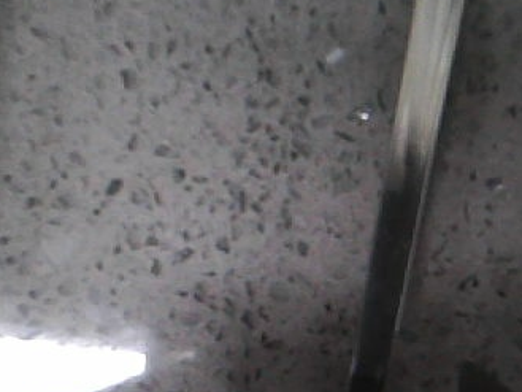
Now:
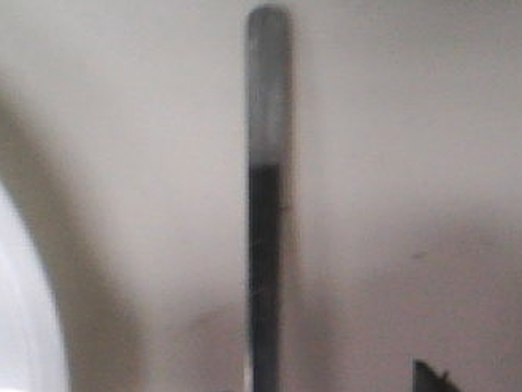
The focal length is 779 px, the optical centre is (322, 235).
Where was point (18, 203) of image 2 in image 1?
out of view
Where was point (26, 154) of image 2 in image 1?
out of view
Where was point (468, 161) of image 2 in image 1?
out of view
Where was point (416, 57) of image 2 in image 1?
out of view
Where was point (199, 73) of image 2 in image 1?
out of view
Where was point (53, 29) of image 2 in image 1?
out of view
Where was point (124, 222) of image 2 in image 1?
out of view
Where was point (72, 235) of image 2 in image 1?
out of view
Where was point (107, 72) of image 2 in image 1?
out of view
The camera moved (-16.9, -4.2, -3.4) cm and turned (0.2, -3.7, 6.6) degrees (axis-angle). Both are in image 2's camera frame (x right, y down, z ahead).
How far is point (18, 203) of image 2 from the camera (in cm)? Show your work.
In image 1: out of view, so can't triangulate
Estimated depth ≈ 16.9 cm
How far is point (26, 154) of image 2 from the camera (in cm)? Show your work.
In image 1: out of view, so can't triangulate
Estimated depth ≈ 16.9 cm
